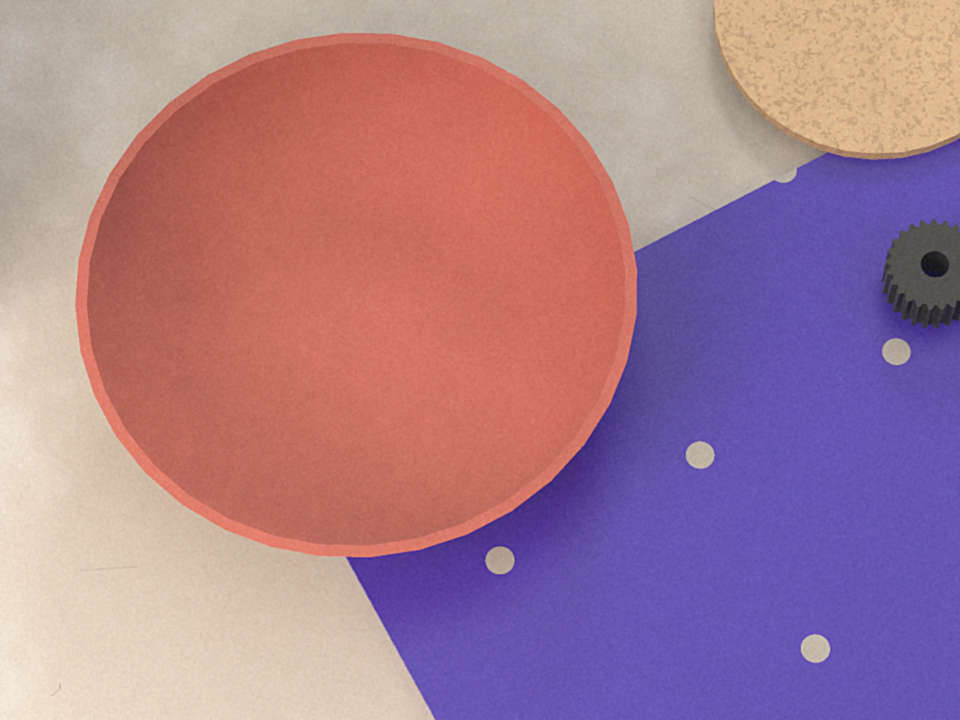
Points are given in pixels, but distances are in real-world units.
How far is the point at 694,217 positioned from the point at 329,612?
0.15 metres

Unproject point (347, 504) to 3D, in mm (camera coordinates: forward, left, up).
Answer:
(874, 34, -37)

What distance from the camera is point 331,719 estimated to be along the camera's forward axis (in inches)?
34.18

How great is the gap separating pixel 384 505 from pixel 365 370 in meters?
0.04

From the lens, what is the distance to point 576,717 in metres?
0.86

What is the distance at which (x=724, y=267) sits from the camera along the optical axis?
35.64 inches

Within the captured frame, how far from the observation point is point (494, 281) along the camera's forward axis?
901 mm

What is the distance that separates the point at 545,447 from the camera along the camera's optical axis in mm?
867

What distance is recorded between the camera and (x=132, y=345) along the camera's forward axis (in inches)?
34.72

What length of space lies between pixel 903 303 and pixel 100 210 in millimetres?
212

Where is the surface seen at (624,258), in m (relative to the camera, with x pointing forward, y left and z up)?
(0.870, -0.037, 0.026)

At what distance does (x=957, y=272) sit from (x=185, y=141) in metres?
0.21

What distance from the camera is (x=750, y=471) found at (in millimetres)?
885

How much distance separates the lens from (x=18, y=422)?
0.90 metres
